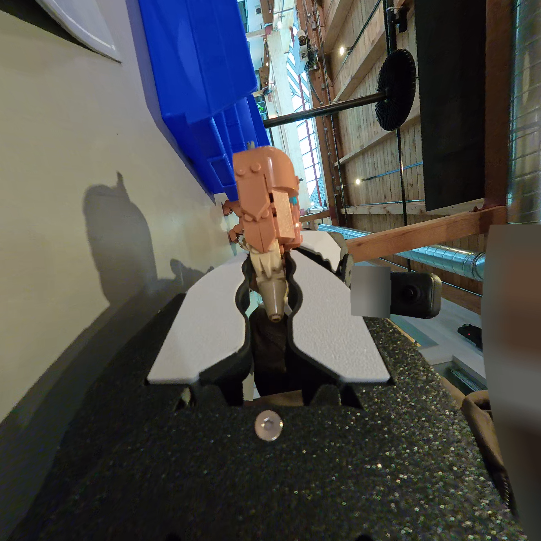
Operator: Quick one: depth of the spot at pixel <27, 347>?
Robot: ~2.6 inches
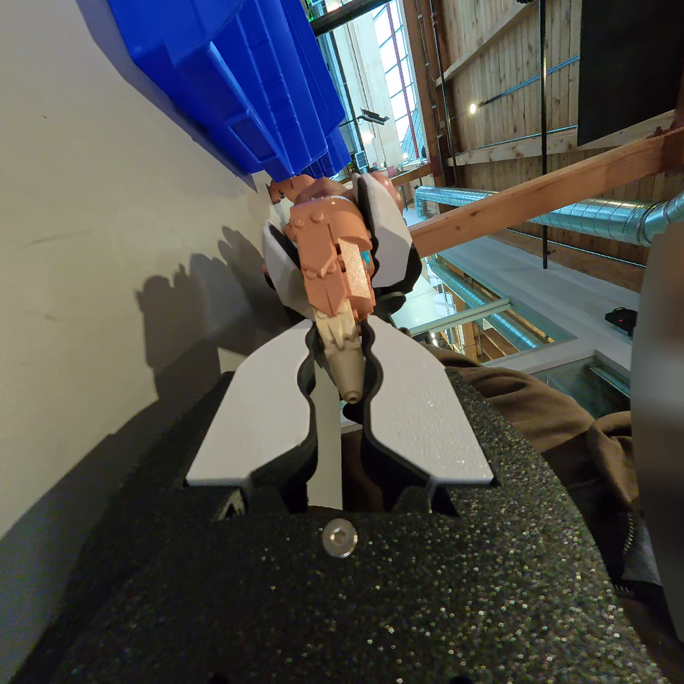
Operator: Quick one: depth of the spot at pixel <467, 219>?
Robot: ~66.1 inches
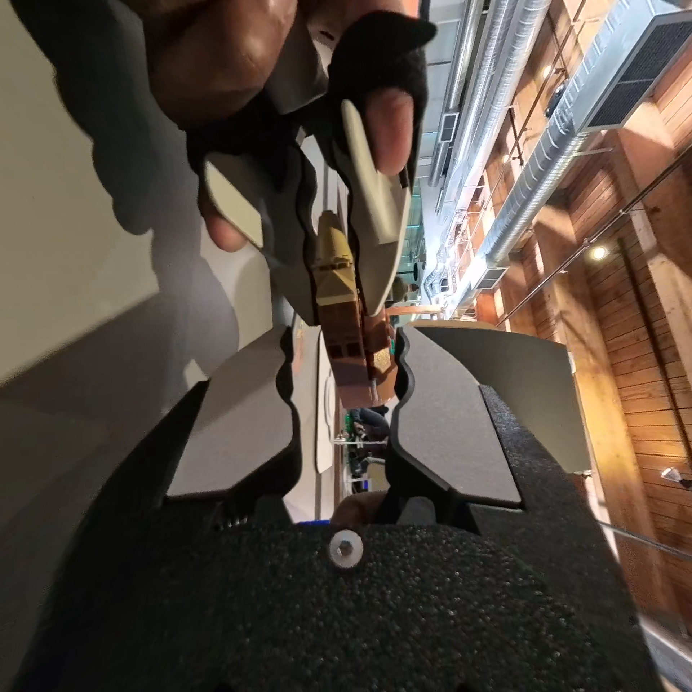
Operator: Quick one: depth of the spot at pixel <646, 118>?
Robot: ~97.7 inches
